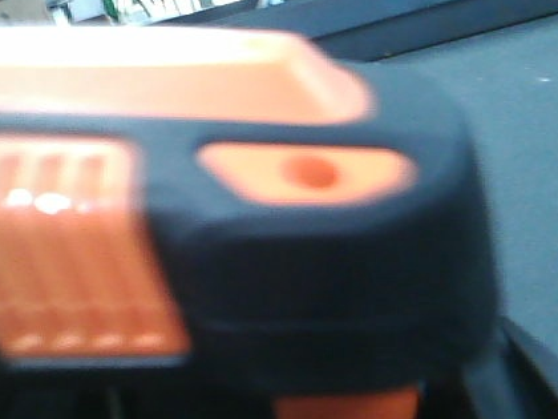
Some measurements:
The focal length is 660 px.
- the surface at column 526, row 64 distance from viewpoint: 57 cm
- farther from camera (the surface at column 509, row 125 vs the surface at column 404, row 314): The surface at column 509, row 125
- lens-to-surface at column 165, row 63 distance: 7 cm
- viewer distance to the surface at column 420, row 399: 10 cm
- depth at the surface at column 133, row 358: 6 cm
